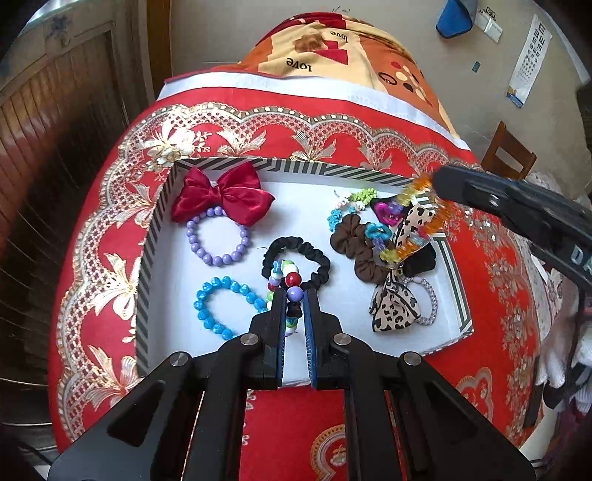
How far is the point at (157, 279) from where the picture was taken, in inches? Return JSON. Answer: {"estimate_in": 7.1}
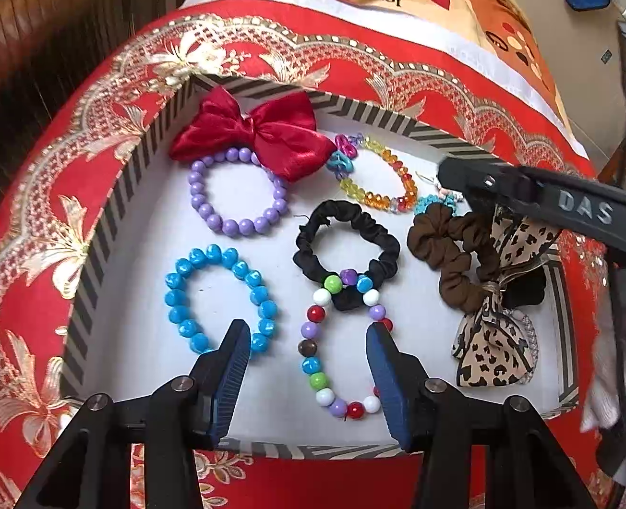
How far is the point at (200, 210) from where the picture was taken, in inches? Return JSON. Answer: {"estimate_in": 6.4}
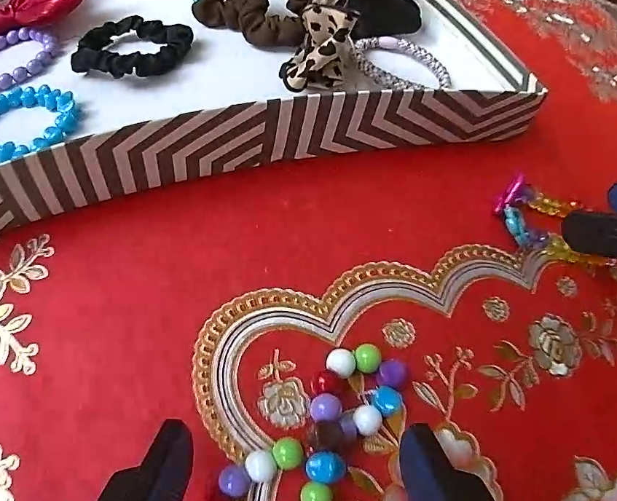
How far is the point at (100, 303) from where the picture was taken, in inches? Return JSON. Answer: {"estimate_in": 5.7}
